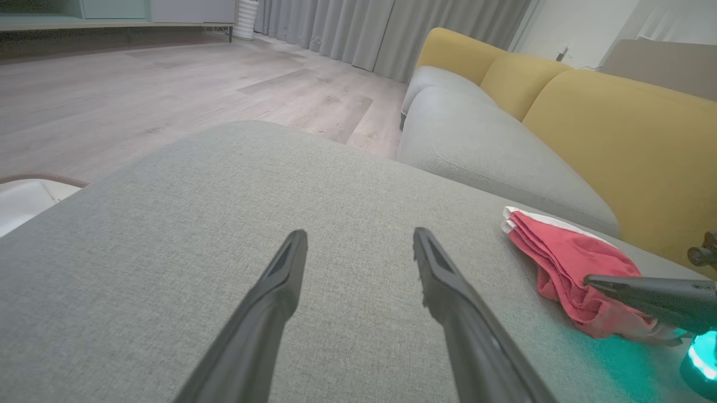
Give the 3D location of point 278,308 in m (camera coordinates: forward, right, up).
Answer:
(0.075, -0.022, -0.026)

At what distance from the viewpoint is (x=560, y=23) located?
211.8 centimetres

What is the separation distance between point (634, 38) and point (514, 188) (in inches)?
61.72

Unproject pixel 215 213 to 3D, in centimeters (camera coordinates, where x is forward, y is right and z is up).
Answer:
(25.4, -13.3, 0.0)

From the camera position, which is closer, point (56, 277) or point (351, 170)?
point (56, 277)

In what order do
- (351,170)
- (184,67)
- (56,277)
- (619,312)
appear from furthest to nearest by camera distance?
(184,67) → (351,170) → (619,312) → (56,277)

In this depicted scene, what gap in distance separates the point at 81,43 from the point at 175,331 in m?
2.351

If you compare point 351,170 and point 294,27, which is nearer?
point 351,170

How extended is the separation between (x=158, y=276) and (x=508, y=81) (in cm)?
229.2

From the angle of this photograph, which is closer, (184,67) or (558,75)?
(558,75)

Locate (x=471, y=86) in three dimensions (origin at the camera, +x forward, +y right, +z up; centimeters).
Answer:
(208.8, 87.5, 98.0)

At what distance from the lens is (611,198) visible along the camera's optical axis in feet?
2.591

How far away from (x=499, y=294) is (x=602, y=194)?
851 millimetres

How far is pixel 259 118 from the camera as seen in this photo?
1368 mm

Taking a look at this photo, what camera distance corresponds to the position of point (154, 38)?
2.037m

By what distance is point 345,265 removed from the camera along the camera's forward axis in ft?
0.789

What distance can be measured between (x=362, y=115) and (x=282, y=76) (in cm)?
76.2

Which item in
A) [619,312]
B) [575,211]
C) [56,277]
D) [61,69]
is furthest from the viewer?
[61,69]

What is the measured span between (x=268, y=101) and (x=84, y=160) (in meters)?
0.994

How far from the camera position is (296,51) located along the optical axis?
126.52 inches

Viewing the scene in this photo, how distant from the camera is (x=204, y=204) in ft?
0.855

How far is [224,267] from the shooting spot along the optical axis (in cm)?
21.2

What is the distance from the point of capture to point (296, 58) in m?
2.861
